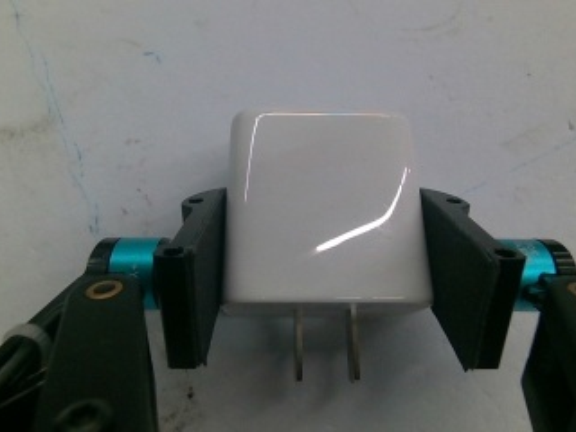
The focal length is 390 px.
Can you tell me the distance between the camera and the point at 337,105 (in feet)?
0.437

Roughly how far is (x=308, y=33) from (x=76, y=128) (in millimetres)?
88

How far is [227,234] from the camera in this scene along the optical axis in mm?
82

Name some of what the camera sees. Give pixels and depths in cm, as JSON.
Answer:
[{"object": "white plug-in charger", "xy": [323, 216], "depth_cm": 8.1}]

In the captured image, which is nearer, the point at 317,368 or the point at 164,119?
the point at 317,368

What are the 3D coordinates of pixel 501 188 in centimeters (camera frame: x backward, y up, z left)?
(-12.5, 0.9, -6.8)

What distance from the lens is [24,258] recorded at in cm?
10.8

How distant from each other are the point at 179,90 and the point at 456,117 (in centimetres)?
9.5

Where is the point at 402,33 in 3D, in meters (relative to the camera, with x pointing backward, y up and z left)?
(-0.147, 0.069, -0.043)

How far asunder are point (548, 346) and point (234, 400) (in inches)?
2.77

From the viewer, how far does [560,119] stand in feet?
0.447

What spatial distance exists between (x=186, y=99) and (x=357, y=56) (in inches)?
2.48

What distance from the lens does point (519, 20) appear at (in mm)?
152

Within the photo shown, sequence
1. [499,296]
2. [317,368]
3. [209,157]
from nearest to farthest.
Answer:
[499,296], [317,368], [209,157]

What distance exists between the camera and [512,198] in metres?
0.124

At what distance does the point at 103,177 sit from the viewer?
0.119 meters

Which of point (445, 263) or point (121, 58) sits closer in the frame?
point (445, 263)

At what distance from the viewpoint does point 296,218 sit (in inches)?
3.18
